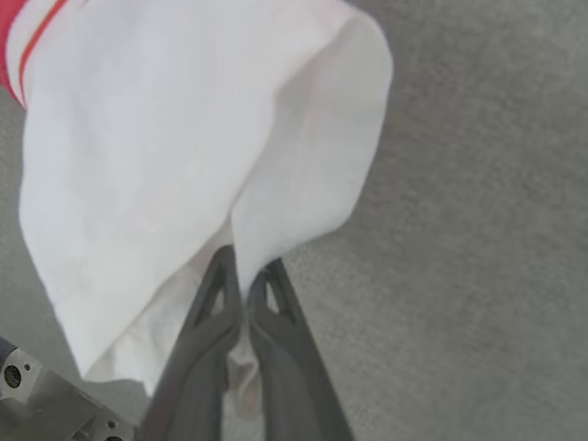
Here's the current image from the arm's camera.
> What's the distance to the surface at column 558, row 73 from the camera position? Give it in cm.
Looks like 12.9 centimeters.
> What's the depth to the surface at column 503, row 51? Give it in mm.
The depth is 129 millimeters.
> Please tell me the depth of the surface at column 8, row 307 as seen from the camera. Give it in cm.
20.2 centimeters from the camera.
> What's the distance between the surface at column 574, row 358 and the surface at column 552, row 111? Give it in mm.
Roughly 77 millimeters.
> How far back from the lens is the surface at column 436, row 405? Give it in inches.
Roughly 6.5 inches from the viewpoint.
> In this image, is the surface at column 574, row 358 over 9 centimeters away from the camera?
yes
